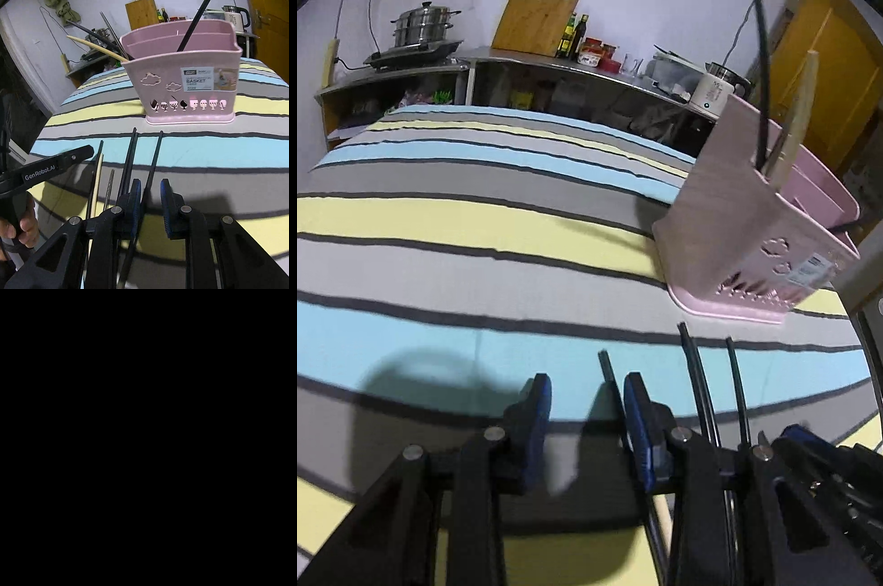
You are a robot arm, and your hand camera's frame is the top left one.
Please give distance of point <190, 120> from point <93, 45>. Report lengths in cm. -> ~16.5 centimeters
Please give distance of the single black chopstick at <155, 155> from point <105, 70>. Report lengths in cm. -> ~128.1 centimeters
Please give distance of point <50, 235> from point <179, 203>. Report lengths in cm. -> ~21.4 centimeters
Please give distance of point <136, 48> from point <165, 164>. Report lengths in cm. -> ~16.1 centimeters
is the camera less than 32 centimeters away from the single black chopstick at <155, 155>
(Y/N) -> Y
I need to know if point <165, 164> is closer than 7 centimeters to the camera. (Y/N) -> N
